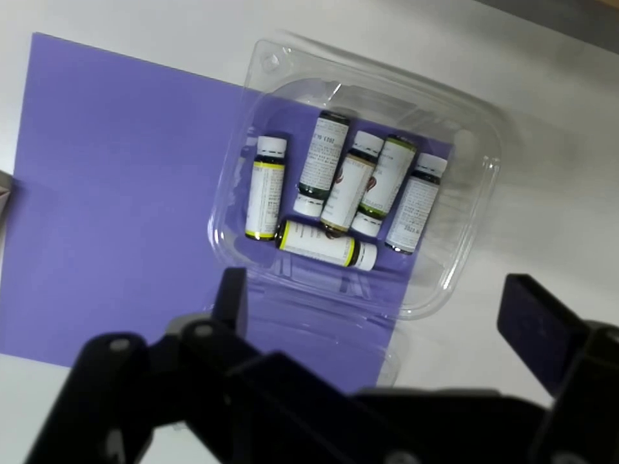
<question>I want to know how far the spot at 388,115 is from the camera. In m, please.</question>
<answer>0.377 m.</answer>
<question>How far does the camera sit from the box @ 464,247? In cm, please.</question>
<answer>40.5 cm.</answer>
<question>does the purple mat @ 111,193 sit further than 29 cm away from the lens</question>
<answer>Yes.</answer>
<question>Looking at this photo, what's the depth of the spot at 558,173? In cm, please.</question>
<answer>40.1 cm.</answer>
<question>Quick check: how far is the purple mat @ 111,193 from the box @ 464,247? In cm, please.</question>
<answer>29.3 cm.</answer>
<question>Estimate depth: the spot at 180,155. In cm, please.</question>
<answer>36.8 cm.</answer>
